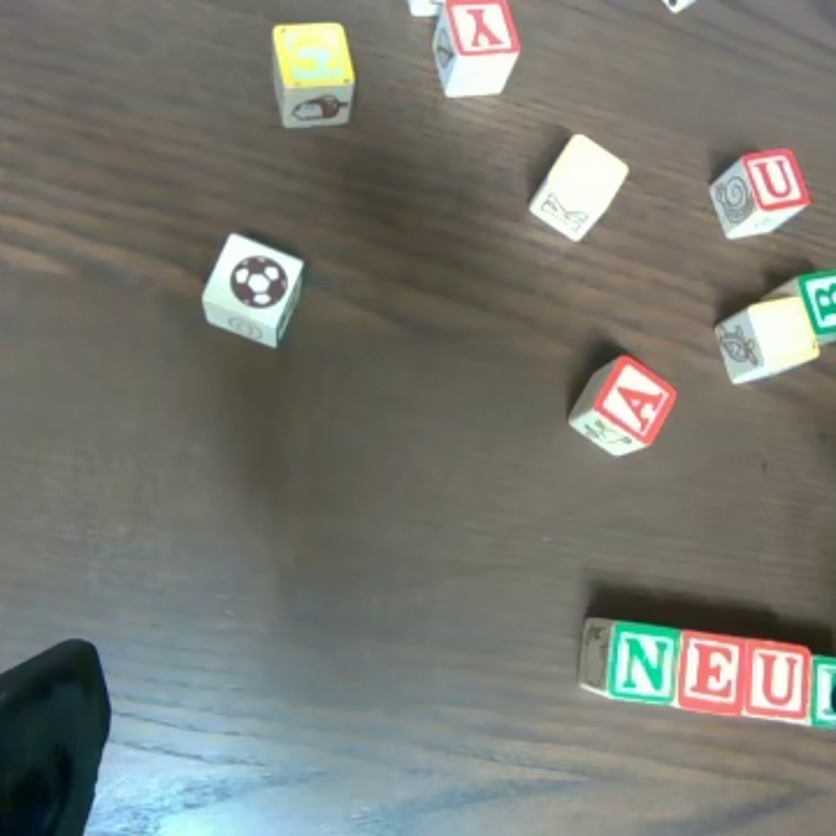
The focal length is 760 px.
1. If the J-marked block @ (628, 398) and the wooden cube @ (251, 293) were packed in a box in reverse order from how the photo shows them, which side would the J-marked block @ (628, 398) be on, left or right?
Left.
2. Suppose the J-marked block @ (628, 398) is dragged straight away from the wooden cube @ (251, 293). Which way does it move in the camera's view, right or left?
Right.
